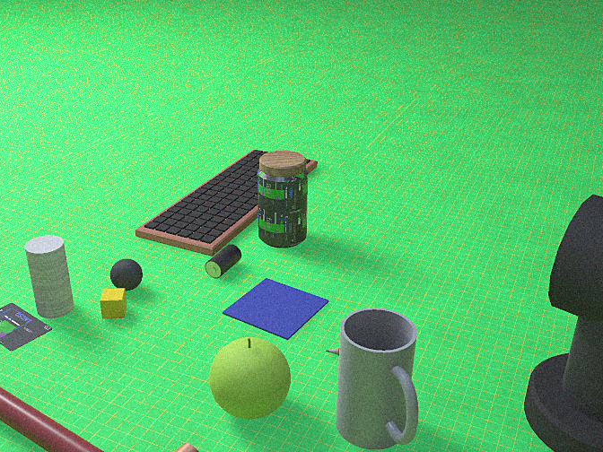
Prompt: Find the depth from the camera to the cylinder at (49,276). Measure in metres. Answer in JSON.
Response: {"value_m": 0.768}

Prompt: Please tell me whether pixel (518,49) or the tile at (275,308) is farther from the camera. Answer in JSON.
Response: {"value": "pixel (518,49)"}

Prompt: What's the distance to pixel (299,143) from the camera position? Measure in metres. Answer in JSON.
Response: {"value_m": 1.327}

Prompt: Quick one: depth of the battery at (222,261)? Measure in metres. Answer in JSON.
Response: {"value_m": 0.874}

